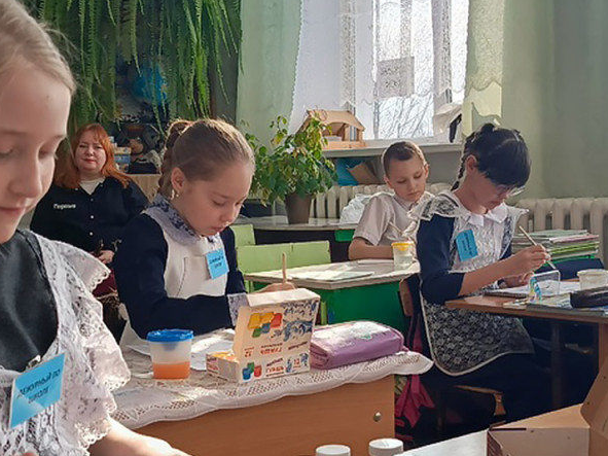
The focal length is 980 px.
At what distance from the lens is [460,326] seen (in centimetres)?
320

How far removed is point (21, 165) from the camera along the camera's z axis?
1.03 m

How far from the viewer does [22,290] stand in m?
1.19

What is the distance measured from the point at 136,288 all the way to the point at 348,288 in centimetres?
122

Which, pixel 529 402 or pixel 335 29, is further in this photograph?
pixel 335 29

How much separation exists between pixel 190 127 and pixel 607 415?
5.07 ft

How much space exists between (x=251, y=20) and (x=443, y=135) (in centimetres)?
154

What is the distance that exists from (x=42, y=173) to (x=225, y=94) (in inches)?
224

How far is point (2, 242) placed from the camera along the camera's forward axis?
1120 millimetres

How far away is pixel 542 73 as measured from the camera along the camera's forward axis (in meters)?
4.71

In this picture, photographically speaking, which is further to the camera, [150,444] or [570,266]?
[570,266]

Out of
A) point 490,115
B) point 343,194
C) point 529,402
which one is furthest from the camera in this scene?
point 343,194

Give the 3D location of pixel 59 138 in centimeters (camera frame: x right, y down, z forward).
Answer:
(-26, -9, 106)

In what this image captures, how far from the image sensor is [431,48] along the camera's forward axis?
5.47 metres

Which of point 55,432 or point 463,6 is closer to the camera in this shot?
point 55,432

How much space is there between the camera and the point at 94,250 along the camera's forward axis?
4.59 m

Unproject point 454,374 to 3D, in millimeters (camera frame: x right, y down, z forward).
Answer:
(493, 479, 3192)

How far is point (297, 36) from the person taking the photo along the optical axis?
20.0ft

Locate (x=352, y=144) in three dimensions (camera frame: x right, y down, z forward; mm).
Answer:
(288, -488, 5892)

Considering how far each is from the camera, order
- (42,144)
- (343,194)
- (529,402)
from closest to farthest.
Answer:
(42,144), (529,402), (343,194)

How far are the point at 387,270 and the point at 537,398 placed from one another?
2.83 feet

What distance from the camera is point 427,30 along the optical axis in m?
5.51

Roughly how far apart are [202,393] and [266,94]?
4497 millimetres
